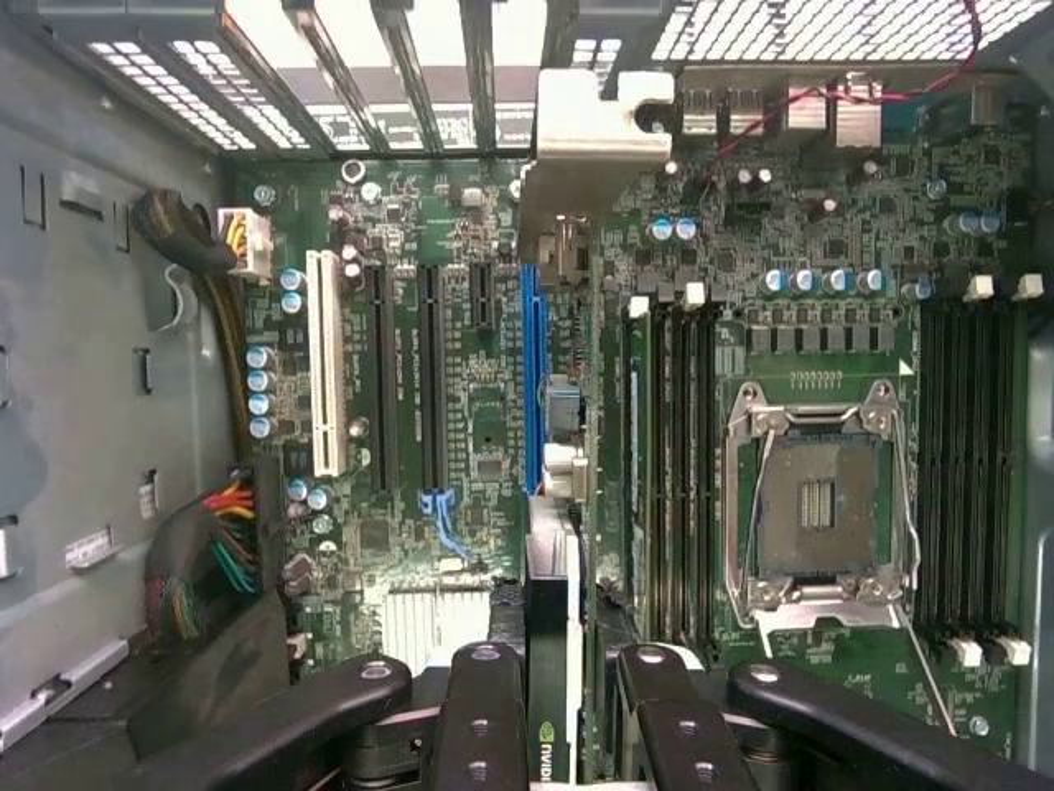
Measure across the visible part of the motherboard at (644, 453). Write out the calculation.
Physical span ~ 30.4 cm
Opposite edges: (285, 476), (1021, 429)
Apparent span = sqrt((1021 - 285)**2 + (476 - 429)**2) = 737 px
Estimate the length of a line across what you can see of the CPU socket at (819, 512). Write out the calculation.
Physical span ~ 8.6 cm
Opposite edges: (815, 405), (824, 617)
Apparent span = sqrt((824 - 815)**2 + (617 - 405)**2) = 212 px
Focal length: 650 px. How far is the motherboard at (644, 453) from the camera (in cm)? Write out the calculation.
Depth = focal length * physical span / apparent span = 650 * 30.4 / 737 = 26.8 cm
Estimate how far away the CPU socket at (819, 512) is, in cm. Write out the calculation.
Depth = focal length * physical span / apparent span = 650 * 8.6 / 212 = 26.4 cm
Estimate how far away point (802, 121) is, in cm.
23.0
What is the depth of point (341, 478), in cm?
25.9
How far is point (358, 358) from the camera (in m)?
0.258
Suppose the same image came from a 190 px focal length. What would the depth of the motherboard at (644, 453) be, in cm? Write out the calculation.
Depth = focal length * physical span / apparent span = 190 * 30.4 / 737 = 7.8 cm
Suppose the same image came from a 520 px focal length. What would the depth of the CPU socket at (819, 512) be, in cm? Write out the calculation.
Depth = focal length * physical span / apparent span = 520 * 8.6 / 212 = 21.1 cm
